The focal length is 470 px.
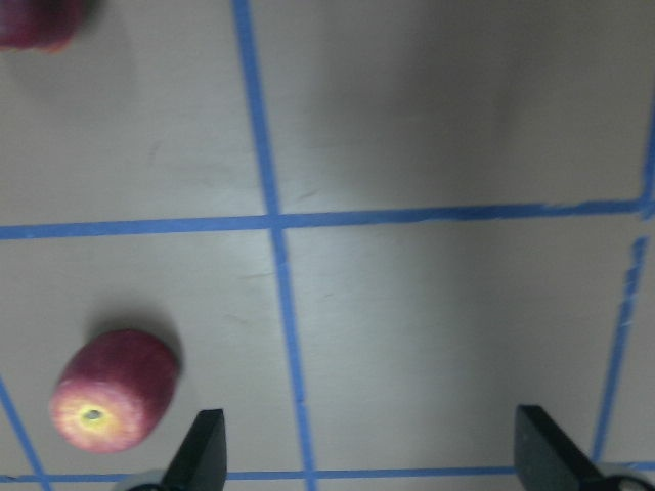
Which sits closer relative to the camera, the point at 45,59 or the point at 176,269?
the point at 45,59

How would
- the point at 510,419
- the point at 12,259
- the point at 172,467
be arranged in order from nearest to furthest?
the point at 172,467 < the point at 12,259 < the point at 510,419

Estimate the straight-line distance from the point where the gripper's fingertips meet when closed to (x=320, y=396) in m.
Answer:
0.226

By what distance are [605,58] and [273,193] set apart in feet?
0.688

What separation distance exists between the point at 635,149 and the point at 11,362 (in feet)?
1.534

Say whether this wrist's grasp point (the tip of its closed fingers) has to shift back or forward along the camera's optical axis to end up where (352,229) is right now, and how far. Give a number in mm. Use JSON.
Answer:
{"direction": "forward", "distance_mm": 156}

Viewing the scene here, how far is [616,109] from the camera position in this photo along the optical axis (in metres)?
0.280

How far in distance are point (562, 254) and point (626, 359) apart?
0.109 m

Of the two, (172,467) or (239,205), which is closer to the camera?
(172,467)

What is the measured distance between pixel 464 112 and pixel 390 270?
0.114m

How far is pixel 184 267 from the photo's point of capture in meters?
0.331

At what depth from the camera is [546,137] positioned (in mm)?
288

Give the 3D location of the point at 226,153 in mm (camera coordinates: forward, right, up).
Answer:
(297, -65, 59)

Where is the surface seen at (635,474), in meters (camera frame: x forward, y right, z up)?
(0.402, 0.260, -0.194)

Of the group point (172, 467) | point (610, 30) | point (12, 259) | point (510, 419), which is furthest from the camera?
point (510, 419)

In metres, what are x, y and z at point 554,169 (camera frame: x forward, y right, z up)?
(0.296, 0.140, 0.049)

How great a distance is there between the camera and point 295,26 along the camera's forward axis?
266 mm

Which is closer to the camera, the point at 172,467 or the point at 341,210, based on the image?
the point at 172,467

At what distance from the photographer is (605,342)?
0.348 meters

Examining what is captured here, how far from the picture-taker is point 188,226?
0.319 m

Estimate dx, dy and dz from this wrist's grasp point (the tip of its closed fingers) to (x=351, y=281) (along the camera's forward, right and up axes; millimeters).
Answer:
(173, 3, 33)

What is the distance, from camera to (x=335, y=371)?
14.43 inches

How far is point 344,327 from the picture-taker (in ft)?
1.146

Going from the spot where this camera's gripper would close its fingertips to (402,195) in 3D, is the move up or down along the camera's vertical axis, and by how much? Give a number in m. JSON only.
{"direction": "up", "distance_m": 0.091}

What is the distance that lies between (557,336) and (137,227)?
307 mm

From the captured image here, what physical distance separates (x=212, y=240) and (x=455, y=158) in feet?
0.553

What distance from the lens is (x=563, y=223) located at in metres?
0.310
